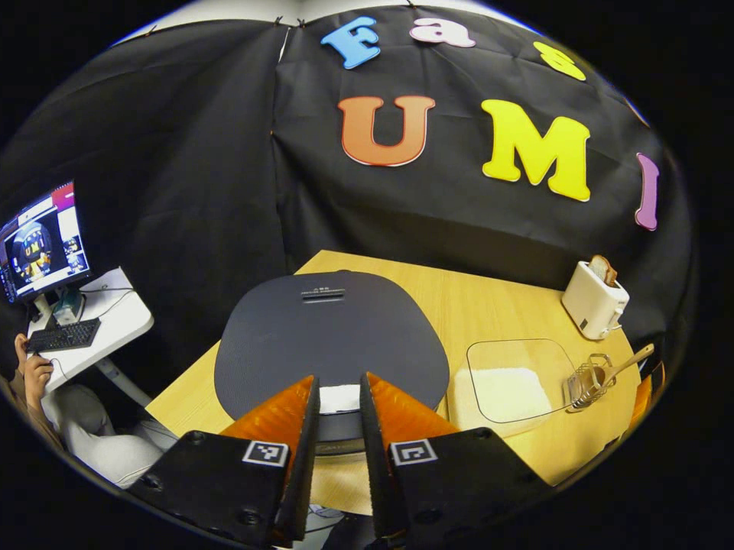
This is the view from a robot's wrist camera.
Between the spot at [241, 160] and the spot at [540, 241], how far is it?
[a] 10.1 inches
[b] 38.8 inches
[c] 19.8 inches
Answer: [b] 38.8 inches
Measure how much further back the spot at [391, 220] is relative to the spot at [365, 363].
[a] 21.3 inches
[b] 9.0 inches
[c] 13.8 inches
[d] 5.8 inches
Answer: [a] 21.3 inches
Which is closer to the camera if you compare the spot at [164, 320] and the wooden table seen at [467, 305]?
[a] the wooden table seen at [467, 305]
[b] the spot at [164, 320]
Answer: [a] the wooden table seen at [467, 305]
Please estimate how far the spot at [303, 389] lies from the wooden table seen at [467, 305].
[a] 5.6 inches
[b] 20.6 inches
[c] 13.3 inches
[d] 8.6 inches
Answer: [b] 20.6 inches
